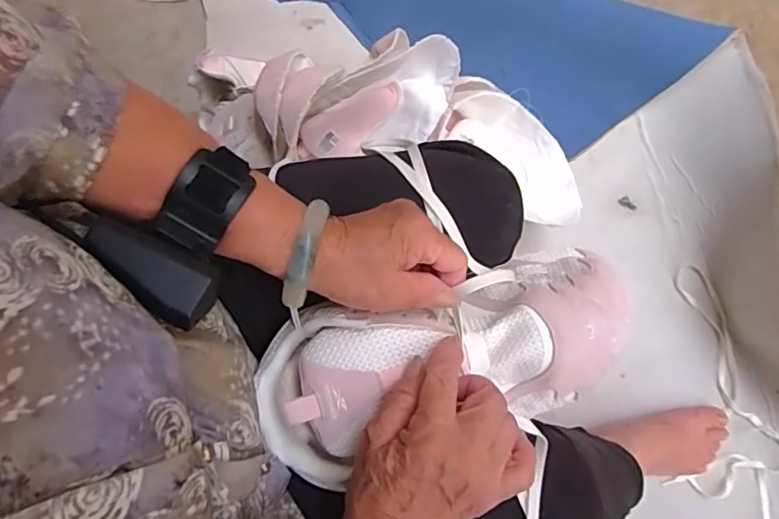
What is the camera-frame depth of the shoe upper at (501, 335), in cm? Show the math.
Edge pixels: (263, 424), (623, 289)
Actual size across the line of sight ≈ 26.9 cm
Apparent size = √((623 − 263)² + (424 − 289)²) = 384 px
Focal length ≈ 550 px
Distance = focal length × actual size ÷ apparent size = 550 × 26.9 ÷ 384 = 38.5 cm
